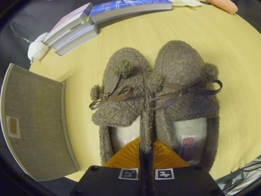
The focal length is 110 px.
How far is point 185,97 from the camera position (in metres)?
0.10

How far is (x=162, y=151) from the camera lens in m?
0.10

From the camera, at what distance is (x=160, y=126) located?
11.6cm

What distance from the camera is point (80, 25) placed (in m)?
0.23

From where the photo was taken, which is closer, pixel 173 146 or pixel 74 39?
pixel 173 146

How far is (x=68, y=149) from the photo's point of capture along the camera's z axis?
0.702 ft

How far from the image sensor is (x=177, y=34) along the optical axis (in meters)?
0.20

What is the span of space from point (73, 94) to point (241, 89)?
0.37m

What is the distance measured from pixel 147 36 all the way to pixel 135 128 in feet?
0.76

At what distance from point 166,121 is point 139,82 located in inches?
2.41

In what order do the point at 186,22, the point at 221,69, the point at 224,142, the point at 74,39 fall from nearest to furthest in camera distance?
the point at 224,142 < the point at 221,69 < the point at 186,22 < the point at 74,39

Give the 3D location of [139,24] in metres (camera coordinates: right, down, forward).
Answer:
(0.014, -0.234, 0.245)

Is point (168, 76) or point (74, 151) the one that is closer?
point (168, 76)

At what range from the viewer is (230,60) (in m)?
0.15

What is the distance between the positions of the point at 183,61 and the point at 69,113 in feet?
0.87

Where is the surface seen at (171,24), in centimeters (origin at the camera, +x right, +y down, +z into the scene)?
(9.7, -22.4, 21.5)

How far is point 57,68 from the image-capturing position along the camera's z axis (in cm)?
30.7

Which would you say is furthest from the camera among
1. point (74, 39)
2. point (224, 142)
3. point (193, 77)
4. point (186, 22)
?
point (74, 39)

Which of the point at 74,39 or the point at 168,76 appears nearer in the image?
the point at 168,76

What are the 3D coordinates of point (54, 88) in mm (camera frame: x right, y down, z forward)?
(-195, -25, 230)

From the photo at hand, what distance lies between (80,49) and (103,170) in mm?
352

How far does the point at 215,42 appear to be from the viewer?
6.58 inches

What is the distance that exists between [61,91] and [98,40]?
7.54 inches
